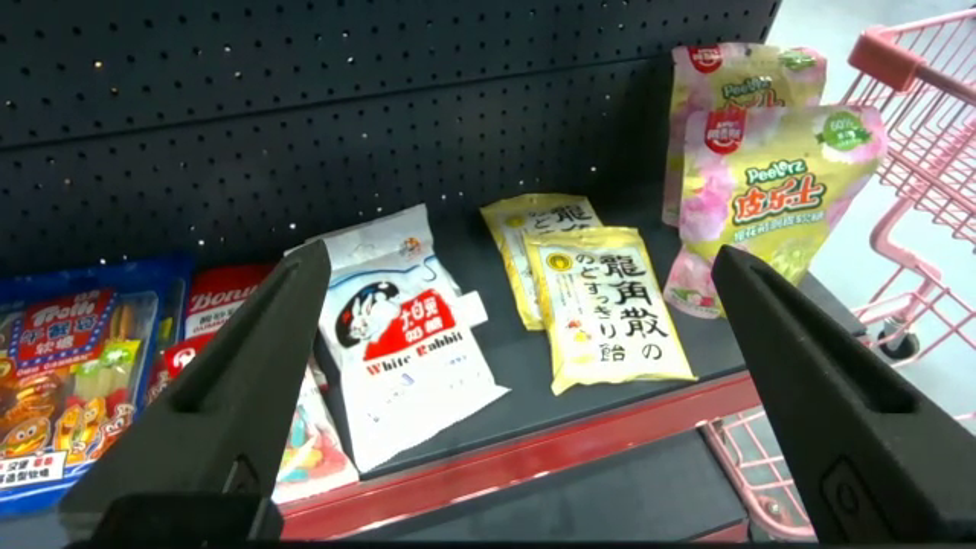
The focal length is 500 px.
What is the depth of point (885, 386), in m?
0.082
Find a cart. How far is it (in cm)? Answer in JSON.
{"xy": [934, 116], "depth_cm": 43.9}
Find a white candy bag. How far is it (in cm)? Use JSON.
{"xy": [418, 382], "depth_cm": 41.9}
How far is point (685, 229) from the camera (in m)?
0.451
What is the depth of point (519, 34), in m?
0.475
